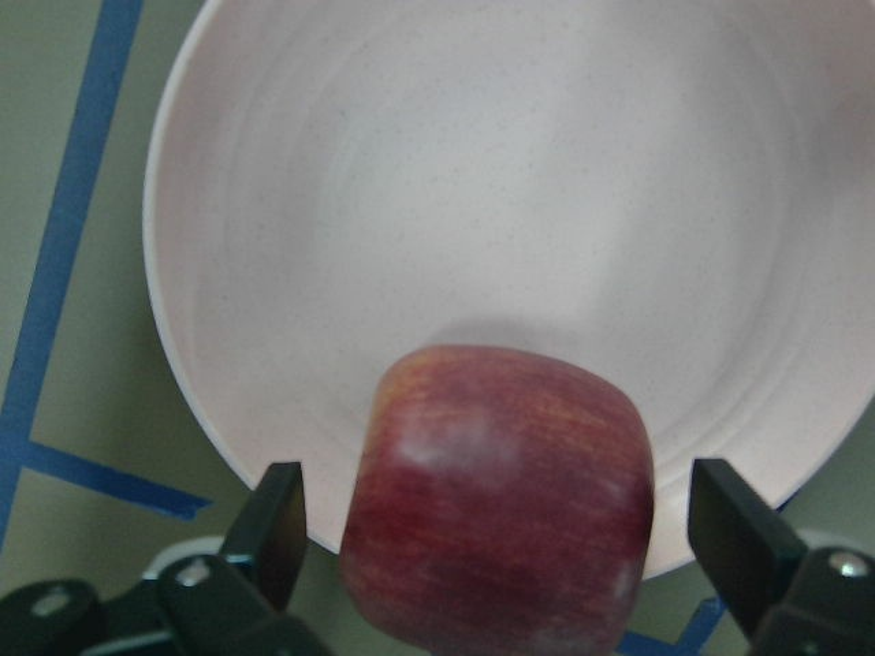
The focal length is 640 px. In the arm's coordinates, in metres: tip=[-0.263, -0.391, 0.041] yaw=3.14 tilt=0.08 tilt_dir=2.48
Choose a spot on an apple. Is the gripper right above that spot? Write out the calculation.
Apple: at (499, 492)
Spot straight below the gripper: (494, 480)
Error right in the picture ≈ -0.002 m
Error up in the picture ≈ 0.012 m
Picture right, in the arm's axes = (cos(yaw), sin(yaw)) = (cos(3.14), sin(3.14)) = (-1.000, 0.002)
Picture up, in the arm's axes = (-sin(yaw), cos(yaw)) = (-0.002, -1.000)
Move = error right × picture right + error up × picture up = -0.002 × (-1.000, 0.002) + 0.012 × (-0.002, -1.000) = (0.002, -0.012) m
Target = tip + move = (-0.263, -0.391) + (0.002, -0.012) = (-0.261, -0.403) m
Length of the move = √(0.002² + (-0.012)²) = 0.012 m
Lined up (within 0.02 m)? 0.012 < 0.02, so yes
